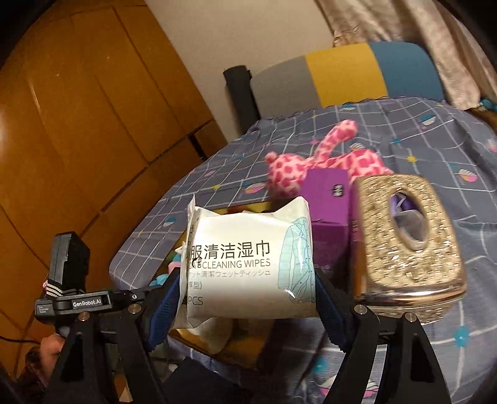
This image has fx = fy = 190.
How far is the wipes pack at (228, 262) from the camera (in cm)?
10.9
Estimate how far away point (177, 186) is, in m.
0.885
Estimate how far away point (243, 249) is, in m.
0.105
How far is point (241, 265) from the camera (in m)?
0.100
